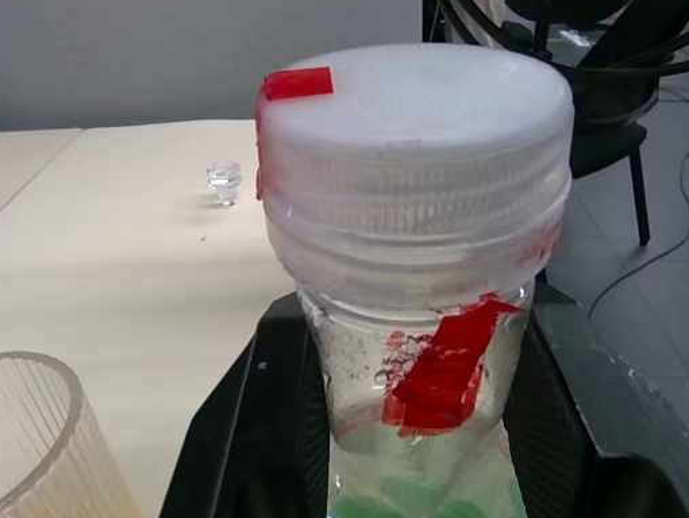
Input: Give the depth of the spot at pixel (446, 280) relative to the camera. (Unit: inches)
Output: 2 inches
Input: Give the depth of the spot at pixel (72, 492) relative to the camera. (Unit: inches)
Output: 6 inches
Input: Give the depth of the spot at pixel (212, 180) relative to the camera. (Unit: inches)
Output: 17 inches
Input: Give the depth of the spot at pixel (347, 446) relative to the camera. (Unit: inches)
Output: 3 inches
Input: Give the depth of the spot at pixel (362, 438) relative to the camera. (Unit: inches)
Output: 3 inches
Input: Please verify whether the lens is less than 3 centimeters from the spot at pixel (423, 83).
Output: no
